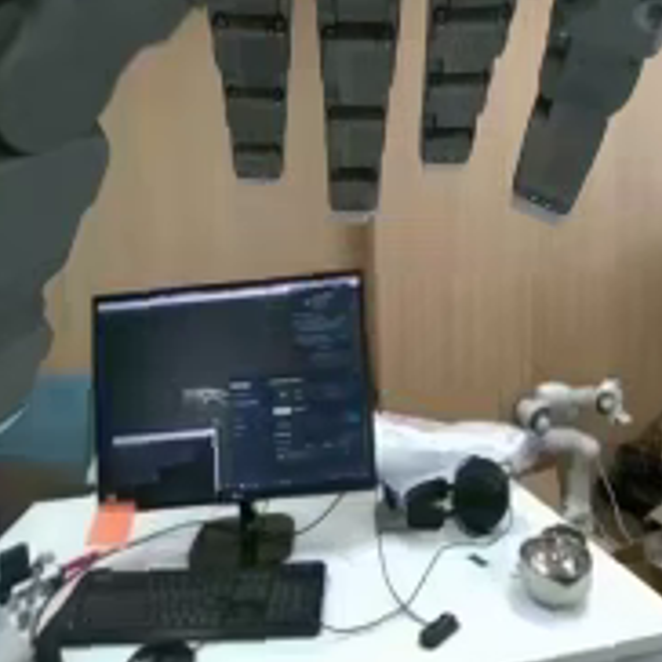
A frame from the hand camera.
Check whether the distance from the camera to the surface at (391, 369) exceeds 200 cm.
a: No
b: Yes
b

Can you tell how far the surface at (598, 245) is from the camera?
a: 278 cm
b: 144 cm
a

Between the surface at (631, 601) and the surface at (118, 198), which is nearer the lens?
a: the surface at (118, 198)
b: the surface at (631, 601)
b

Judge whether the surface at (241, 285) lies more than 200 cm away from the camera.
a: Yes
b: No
b

